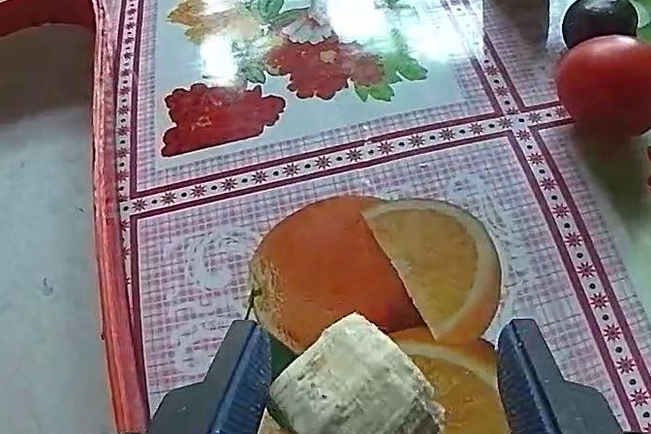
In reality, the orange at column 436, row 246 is 0.027 m wide.
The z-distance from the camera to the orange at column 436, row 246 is 0.159 m.
